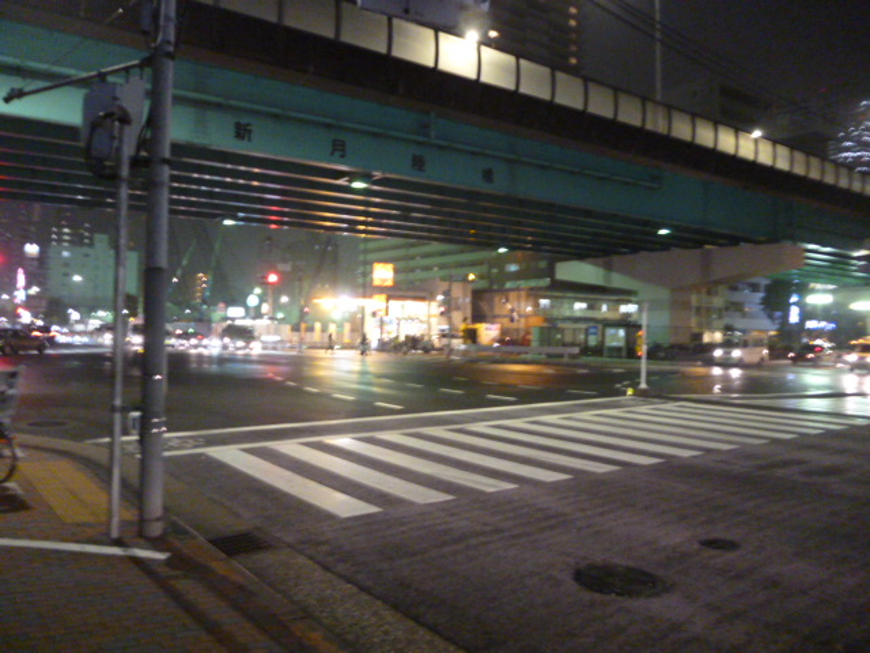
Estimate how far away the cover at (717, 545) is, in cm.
611.5
